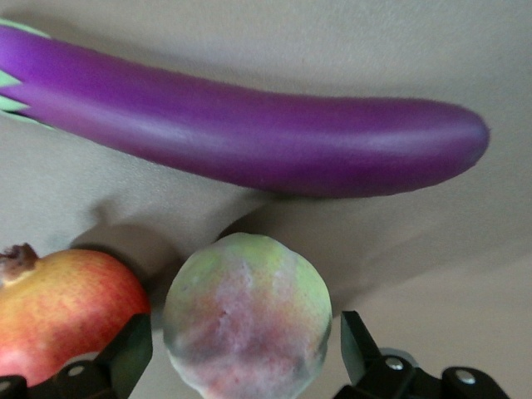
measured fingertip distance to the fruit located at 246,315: 44 millimeters
